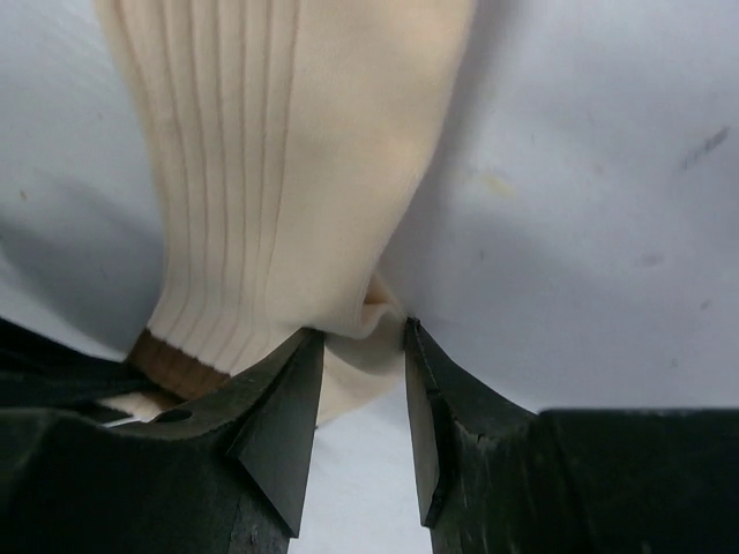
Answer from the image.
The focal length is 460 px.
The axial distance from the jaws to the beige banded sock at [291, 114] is 2.4 cm.
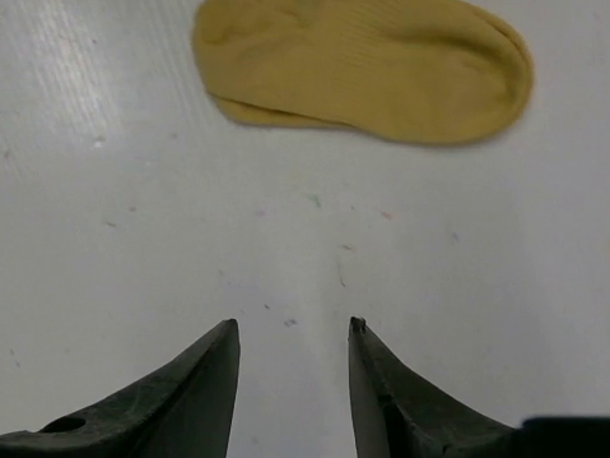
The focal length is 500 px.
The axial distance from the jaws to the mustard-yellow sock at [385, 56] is 15.6 cm.
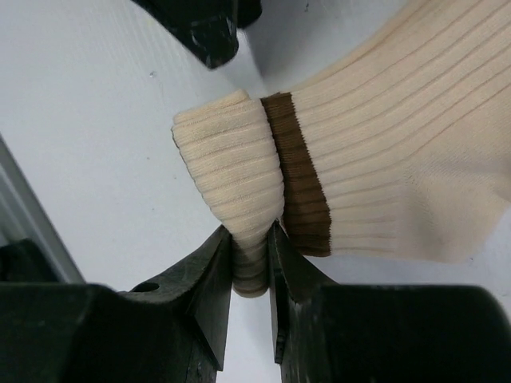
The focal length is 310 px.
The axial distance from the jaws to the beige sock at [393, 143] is 1.2 cm.
